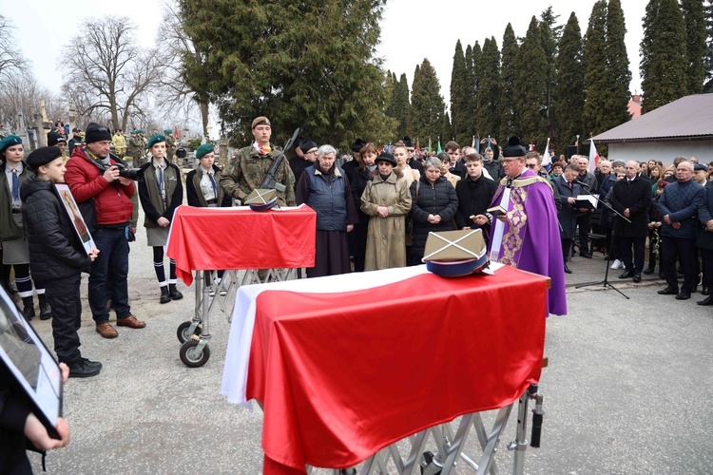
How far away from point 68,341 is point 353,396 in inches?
127

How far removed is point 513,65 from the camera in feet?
129

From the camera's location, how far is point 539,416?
2539 millimetres

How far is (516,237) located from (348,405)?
346cm

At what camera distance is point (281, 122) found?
11.9 m

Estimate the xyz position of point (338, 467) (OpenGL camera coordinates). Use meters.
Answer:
(-0.07, -0.94, -2.00)

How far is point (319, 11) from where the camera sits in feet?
38.5

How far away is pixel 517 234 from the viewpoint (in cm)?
501

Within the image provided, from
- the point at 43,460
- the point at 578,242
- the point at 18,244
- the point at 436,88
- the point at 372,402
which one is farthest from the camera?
the point at 436,88

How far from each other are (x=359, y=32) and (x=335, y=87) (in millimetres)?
1534

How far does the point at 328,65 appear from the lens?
1155cm

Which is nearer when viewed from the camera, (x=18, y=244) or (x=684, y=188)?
(x=18, y=244)

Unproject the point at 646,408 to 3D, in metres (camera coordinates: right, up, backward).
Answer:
(2.28, -1.34, -3.86)

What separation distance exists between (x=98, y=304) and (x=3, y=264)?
67.6 inches

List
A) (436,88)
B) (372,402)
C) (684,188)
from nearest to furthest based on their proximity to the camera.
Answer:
(372,402)
(684,188)
(436,88)

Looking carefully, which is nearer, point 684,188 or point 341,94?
point 684,188

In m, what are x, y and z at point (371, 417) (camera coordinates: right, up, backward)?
(0.06, -0.78, -2.14)

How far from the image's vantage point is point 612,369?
4.57 m

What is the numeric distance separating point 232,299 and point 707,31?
148 ft

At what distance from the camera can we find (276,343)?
1.91 metres

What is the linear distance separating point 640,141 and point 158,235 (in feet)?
77.8

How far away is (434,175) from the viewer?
20.3ft

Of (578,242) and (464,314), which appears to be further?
(578,242)
